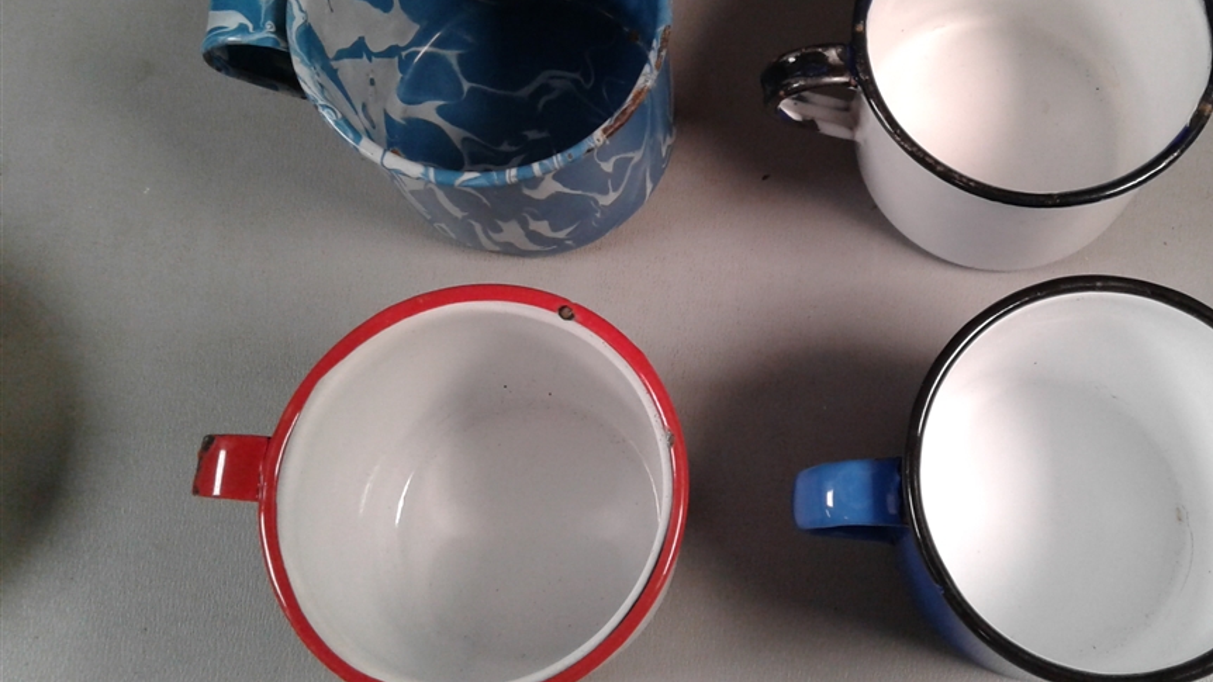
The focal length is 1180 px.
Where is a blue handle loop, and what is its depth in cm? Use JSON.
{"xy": [251, 35], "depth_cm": 25.5}
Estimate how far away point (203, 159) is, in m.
0.32
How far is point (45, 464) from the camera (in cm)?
29.3
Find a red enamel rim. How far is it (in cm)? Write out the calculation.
Pixel: (428, 305)
Edge pixels: (263, 494), (686, 456)
Size in the image = sqrt((686 - 263)**2 + (494 - 456)**2) = 425 px
Physical size ~ 8.4 cm
Depth = focal length * physical size / size in the image = 1180 * 8.4 / 425 = 23.3 cm
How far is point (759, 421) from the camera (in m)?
0.29
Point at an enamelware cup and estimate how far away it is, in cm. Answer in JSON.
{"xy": [1089, 488], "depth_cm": 28.3}
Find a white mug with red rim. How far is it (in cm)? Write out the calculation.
Pixel: (469, 492)
Edge pixels: (199, 492), (684, 452)
Size in the image = sqrt((684 - 199)**2 + (492 - 452)**2) = 487 px
Physical size ~ 11.1 cm
Depth = focal length * physical size / size in the image = 1180 * 11.1 / 487 = 26.9 cm
